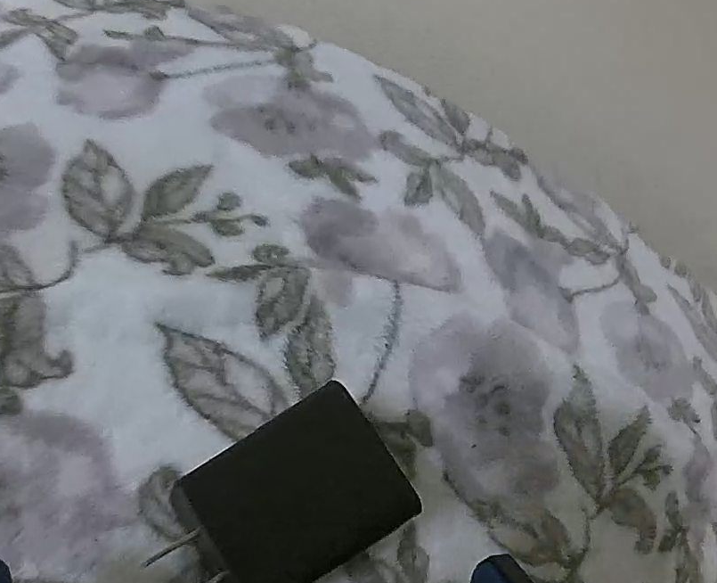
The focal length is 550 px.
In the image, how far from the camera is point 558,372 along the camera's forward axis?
0.215 metres

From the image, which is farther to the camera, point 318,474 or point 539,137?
point 539,137

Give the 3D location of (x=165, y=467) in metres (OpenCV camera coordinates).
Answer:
(-0.054, 0.049, 0.142)

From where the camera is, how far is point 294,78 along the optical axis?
10.65 inches

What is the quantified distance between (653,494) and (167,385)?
0.708 ft

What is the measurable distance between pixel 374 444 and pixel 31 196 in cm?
15.0

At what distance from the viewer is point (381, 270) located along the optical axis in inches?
8.52

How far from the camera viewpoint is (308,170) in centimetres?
23.5

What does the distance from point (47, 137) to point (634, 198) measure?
1.131ft

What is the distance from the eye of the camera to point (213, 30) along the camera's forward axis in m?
0.278

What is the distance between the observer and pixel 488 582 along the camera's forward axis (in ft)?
0.323

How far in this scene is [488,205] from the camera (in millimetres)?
272

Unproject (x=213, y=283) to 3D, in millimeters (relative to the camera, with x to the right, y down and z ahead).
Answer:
(-49, -3, 182)

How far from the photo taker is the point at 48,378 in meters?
0.142

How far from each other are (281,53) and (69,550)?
0.865 ft

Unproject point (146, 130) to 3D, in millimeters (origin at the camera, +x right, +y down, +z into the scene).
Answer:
(-85, -72, 214)

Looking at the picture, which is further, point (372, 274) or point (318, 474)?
point (372, 274)

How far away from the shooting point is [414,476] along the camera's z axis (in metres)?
0.172

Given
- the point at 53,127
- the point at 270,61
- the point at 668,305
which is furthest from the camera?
the point at 668,305

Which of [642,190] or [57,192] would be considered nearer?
[57,192]

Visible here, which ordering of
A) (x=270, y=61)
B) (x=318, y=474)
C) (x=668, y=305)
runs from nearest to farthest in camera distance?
(x=318, y=474)
(x=270, y=61)
(x=668, y=305)

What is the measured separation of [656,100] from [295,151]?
0.232 m

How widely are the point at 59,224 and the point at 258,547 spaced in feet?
0.433
